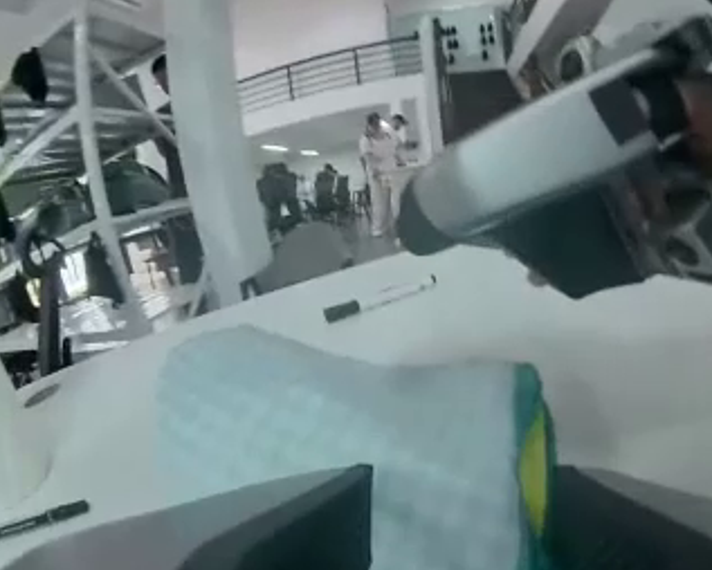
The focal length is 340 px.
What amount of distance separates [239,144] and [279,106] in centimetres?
620.8

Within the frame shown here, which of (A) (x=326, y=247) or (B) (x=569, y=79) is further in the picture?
(A) (x=326, y=247)

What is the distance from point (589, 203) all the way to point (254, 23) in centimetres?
829.9

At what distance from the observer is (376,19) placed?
6.155m

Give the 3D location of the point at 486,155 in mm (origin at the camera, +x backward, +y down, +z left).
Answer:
(-90, -38, -36)

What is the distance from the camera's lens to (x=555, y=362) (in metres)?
0.206

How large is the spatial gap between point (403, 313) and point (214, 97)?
156.7 cm

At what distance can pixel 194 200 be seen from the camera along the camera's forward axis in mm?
1567

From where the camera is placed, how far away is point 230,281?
1.632m

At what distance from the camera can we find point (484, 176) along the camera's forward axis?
91 mm

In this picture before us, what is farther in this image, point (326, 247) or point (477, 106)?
point (477, 106)

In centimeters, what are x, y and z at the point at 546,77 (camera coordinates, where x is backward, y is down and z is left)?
(-395.0, -308.5, -252.6)

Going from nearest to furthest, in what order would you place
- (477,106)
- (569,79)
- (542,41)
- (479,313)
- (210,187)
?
(569,79) → (479,313) → (210,187) → (542,41) → (477,106)

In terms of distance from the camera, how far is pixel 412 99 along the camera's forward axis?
251.21 inches

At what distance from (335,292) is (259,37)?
794.8cm

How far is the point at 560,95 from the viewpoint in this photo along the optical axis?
80mm

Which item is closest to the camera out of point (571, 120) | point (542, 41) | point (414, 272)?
point (571, 120)

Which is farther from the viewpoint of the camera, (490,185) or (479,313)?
(479,313)

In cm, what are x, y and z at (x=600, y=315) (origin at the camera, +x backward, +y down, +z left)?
(-24.7, 2.5, -21.4)

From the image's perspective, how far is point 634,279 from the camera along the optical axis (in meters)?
0.133

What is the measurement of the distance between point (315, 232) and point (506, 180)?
64.71 inches

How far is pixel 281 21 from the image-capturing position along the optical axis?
617.9cm

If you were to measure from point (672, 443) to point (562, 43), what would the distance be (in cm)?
556.5
